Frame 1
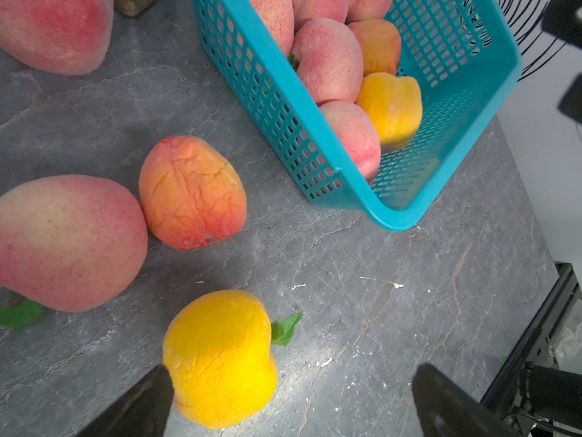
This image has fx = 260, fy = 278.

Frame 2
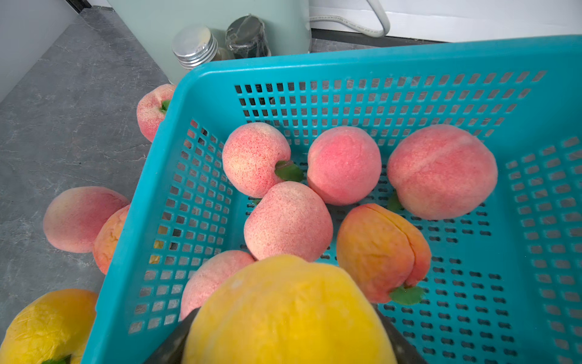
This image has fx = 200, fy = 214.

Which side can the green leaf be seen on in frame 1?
left
